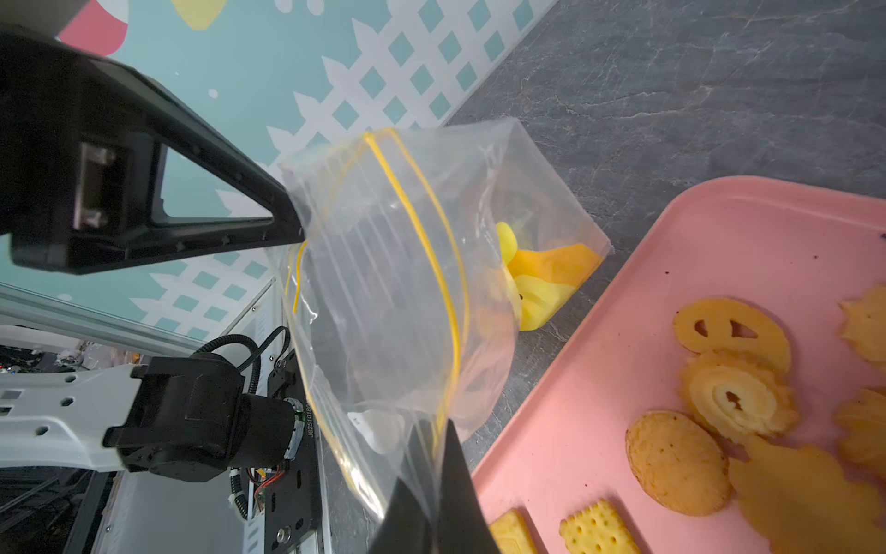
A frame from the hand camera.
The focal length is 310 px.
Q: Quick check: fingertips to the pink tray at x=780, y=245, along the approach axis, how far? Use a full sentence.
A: Measured along the approach axis, the fingertips are short of the pink tray by 9.7 cm.
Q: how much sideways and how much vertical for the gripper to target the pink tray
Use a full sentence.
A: Aligning the claw with the pink tray in the tool frame takes 18.9 cm to the right and 2.2 cm up.
